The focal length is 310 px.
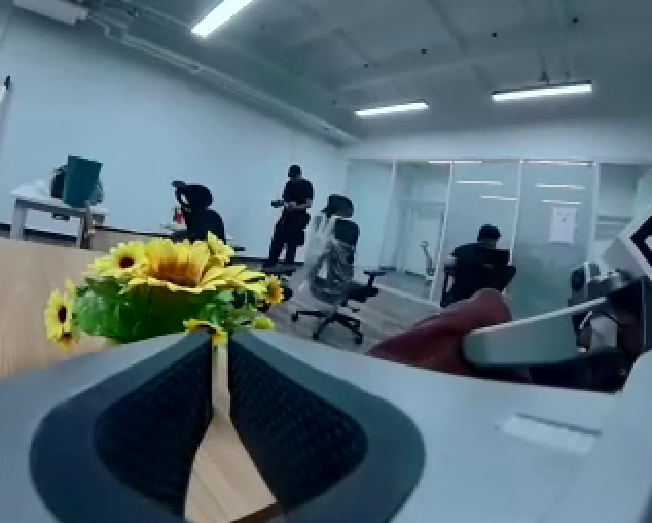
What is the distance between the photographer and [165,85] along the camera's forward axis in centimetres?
347.1

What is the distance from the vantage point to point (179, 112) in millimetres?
3740

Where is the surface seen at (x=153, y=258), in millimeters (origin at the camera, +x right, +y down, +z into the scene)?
(-148, 3, 246)

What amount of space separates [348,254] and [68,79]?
12.820 ft

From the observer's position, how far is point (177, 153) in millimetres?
3883

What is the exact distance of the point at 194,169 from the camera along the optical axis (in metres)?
4.15

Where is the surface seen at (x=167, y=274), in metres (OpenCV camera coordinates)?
(-0.140, 0.017, 0.260)

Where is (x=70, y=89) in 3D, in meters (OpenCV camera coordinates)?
(-3.066, -2.040, 2.527)

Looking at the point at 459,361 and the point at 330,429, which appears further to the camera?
the point at 459,361

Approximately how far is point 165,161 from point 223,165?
98.9 centimetres

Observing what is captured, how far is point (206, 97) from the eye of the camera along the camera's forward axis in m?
4.01

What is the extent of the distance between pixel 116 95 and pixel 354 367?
4.49 meters

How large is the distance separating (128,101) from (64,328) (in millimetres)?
4346

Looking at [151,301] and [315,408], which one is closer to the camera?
[315,408]

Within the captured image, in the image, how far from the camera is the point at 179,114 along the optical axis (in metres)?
3.75

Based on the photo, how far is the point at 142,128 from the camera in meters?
3.39

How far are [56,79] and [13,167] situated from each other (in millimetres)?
1281

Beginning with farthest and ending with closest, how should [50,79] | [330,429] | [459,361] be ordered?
[50,79] > [459,361] > [330,429]

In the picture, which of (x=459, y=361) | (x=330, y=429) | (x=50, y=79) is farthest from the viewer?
(x=50, y=79)

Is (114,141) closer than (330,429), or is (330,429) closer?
(330,429)

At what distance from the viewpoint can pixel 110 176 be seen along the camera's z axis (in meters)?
3.23

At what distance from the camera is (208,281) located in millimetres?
259

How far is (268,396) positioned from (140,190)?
172.89 inches
